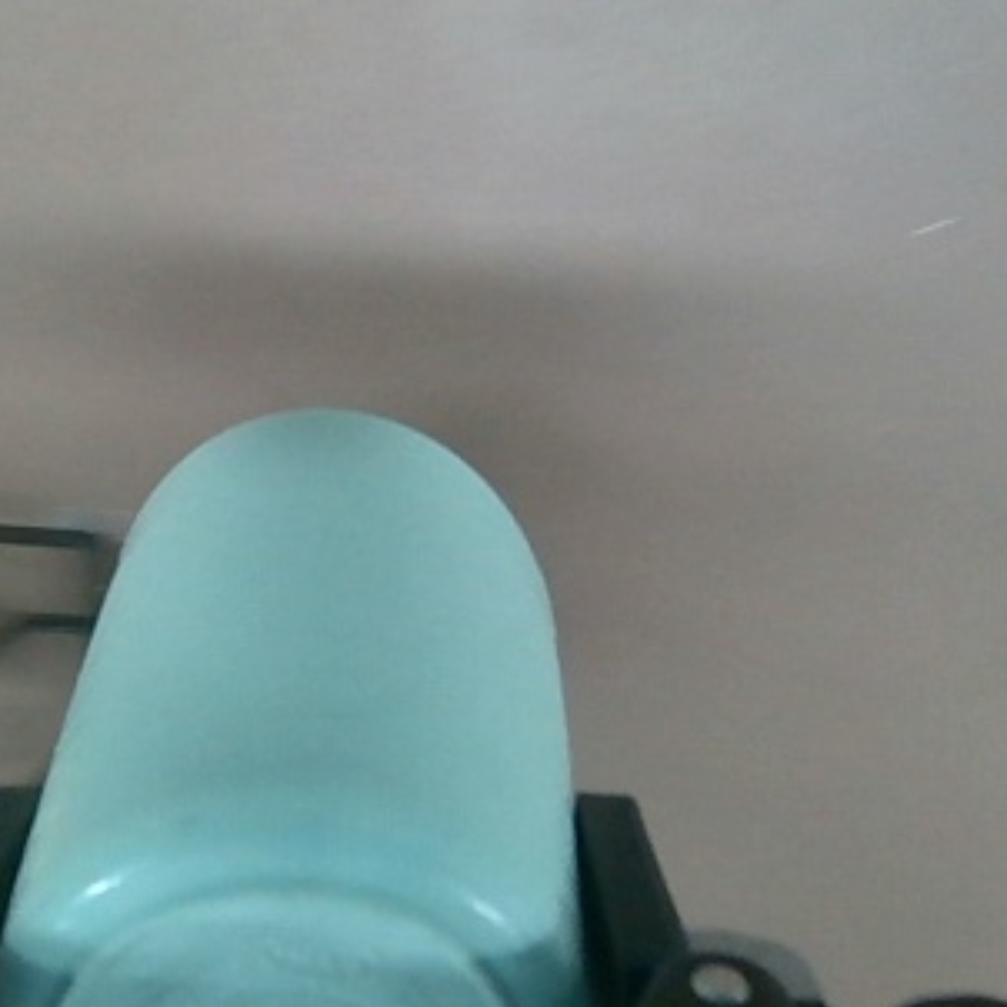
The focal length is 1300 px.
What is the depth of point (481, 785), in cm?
13.8
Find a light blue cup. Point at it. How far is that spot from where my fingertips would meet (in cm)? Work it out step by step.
Where the fingertips would meet: at (320, 855), depth ≈ 16.4 cm
Light blue cup: at (288, 961), depth ≈ 12.1 cm
Ahead = object depth − fingertip depth = 12.1 − 16.4 = -4.3 cm
Right of the fingertips ≈ 0.0 cm
Down from the fingertips ≈ -0.5 cm
Distance = √(ahead² + right² + down²) = √((-4.3)² + 0.0² + (-0.5)²) = 4.3 cm
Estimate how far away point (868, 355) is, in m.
0.369
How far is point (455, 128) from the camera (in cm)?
36.5
